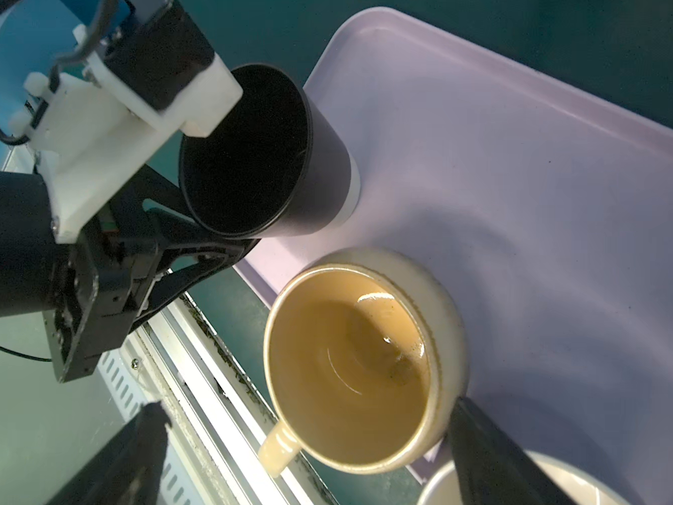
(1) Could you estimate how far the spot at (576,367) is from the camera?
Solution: 20.5 centimeters
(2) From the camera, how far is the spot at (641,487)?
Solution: 19.4 centimeters
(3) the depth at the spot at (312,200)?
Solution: 18.4 centimeters
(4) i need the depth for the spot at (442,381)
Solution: 14.6 centimeters
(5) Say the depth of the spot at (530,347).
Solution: 21.3 centimeters
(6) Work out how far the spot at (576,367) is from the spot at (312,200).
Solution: 16.7 centimeters
